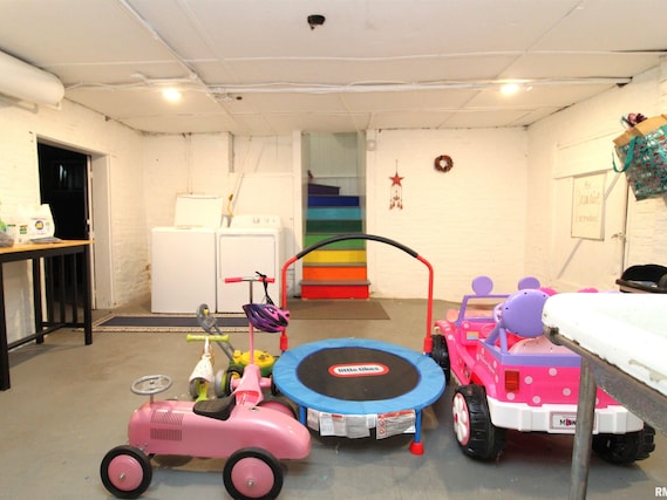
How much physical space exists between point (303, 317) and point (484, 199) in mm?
3113

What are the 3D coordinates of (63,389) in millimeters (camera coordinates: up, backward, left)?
(-955, -2388, 1848)

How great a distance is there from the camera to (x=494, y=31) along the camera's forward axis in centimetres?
254

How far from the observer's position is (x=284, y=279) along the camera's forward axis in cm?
242

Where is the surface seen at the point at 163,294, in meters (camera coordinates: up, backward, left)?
(-0.55, -4.37, 2.11)

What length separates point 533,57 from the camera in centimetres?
299

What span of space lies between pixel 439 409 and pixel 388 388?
1.91ft

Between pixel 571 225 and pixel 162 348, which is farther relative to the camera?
pixel 571 225

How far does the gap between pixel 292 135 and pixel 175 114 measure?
1739mm

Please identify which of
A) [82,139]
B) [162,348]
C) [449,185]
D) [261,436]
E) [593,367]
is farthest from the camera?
[449,185]

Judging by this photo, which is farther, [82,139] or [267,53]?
[82,139]

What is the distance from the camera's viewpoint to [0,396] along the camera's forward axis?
2.26 m

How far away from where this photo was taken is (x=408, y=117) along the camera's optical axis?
467 cm

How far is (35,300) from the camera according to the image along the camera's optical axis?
3262mm

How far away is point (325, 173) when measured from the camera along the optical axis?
712 cm

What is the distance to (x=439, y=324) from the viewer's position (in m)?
2.67

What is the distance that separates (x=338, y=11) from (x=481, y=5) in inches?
34.0

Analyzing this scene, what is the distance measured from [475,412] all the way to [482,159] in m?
4.30

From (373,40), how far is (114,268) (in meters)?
4.09

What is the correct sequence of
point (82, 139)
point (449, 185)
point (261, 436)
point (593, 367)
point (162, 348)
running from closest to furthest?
point (593, 367) → point (261, 436) → point (162, 348) → point (82, 139) → point (449, 185)

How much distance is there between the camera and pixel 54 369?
269cm

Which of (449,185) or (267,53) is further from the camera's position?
(449,185)

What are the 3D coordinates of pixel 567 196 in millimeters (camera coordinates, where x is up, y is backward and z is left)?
(618, -4258, -2680)
